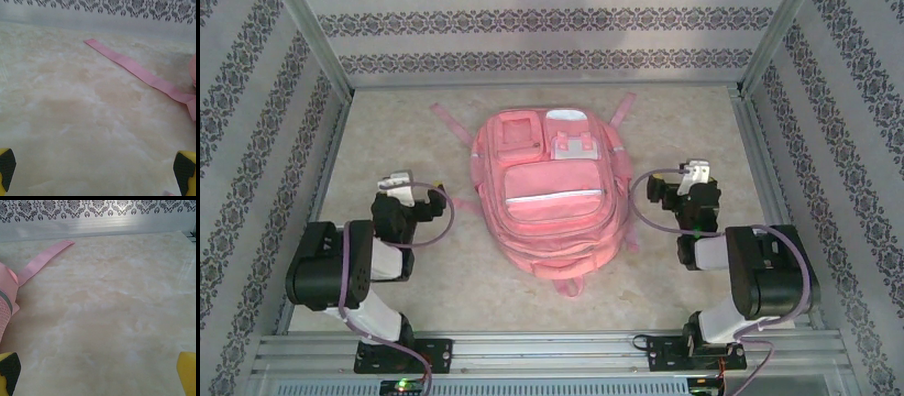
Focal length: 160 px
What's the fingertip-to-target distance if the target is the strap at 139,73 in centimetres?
23 centimetres
